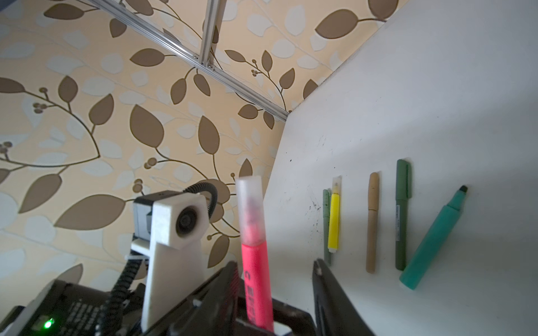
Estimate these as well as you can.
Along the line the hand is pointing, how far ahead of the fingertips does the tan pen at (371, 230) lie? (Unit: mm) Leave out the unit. 148
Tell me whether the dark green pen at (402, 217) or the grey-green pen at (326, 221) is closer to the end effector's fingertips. dark green pen
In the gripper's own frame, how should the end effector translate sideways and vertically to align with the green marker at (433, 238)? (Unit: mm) right: 175; down: 72
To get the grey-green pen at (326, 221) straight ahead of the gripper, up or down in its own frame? down
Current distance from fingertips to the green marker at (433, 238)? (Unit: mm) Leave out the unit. 210
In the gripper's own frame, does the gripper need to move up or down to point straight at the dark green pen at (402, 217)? down
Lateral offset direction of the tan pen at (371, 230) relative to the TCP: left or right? right
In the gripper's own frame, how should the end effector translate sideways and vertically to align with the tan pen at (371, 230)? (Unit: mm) right: 144; down: 118
